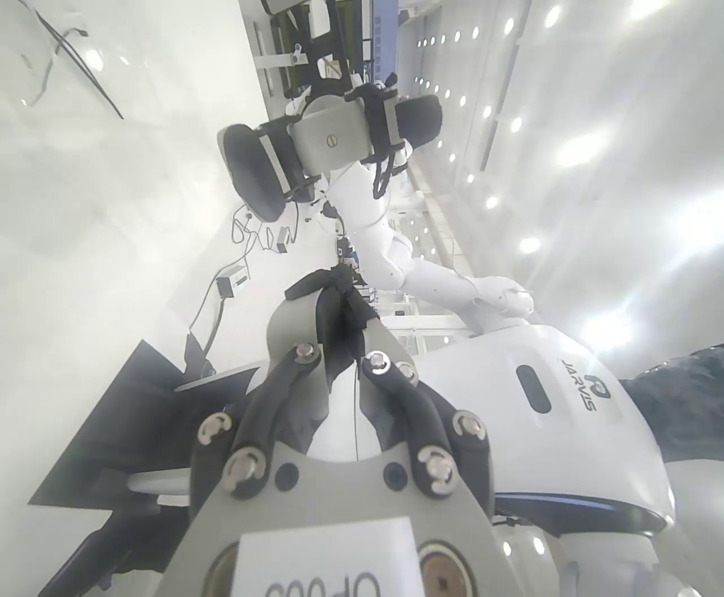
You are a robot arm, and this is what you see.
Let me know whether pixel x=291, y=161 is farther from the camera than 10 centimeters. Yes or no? Yes.
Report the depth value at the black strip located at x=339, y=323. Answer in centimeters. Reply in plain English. From the viewpoint of this photo, the black strip located at x=339, y=323 is 12.4 centimeters away.
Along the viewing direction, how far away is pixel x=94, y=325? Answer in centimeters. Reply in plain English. Pixel x=94, y=325 sits 21.2 centimeters from the camera.
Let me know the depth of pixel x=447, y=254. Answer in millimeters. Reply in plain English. Looking through the camera, pixel x=447, y=254 is about 5524 millimeters away.
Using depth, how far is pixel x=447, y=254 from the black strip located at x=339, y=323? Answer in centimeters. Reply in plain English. The distance separating pixel x=447, y=254 and the black strip located at x=339, y=323 is roughly 577.5 centimeters.
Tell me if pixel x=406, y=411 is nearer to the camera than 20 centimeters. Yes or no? Yes.
